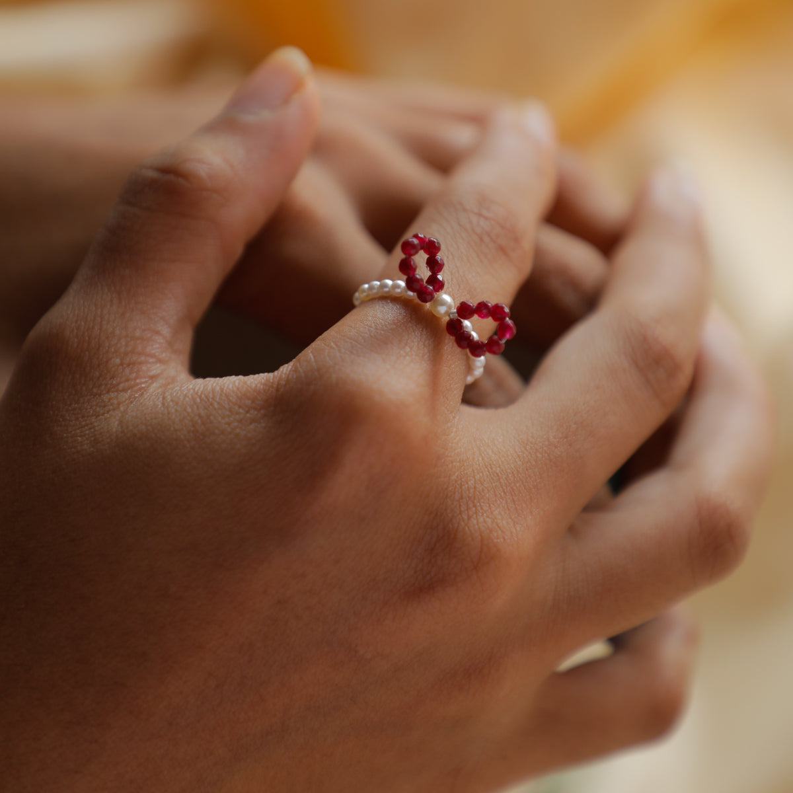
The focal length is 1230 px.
[request] What's the camera's distance to the beaded ring? Answer in millimetres. A rough figure will do.
[reply] Close to 175 millimetres.
